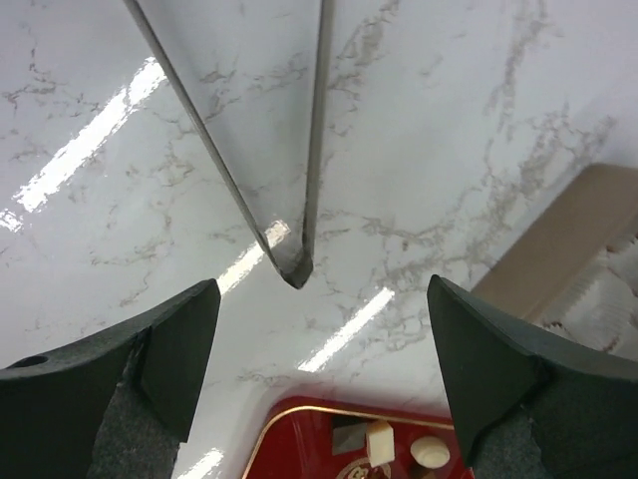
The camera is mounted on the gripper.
Question: How much more distant than the spot at pixel (166, 151) is the spot at pixel (298, 431)? (in centimeters) Leave out the unit.
Answer: 9.1

Question: How much distance separates the camera from the spot at pixel (380, 67)? (in centimeters) Leave out the unit.
Answer: 23.8

Question: Not the pixel distance, the real one: how far is the spot at pixel (166, 151) from the spot at pixel (380, 67)? (in centimeters) Leave out the unit.
Answer: 13.6

